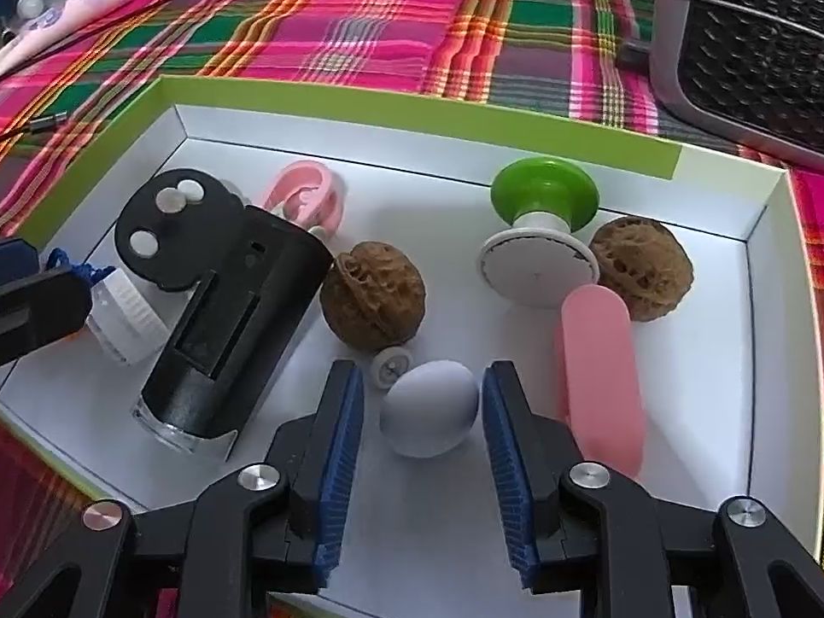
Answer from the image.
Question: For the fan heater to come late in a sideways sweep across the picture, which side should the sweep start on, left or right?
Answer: Left

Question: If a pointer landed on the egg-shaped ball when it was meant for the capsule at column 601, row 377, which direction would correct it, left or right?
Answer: Right

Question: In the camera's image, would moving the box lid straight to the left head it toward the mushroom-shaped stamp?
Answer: Yes

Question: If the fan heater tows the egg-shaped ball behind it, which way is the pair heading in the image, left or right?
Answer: Right

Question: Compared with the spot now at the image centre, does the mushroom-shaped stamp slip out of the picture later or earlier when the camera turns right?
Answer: Later

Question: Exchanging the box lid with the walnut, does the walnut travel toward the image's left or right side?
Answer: Right

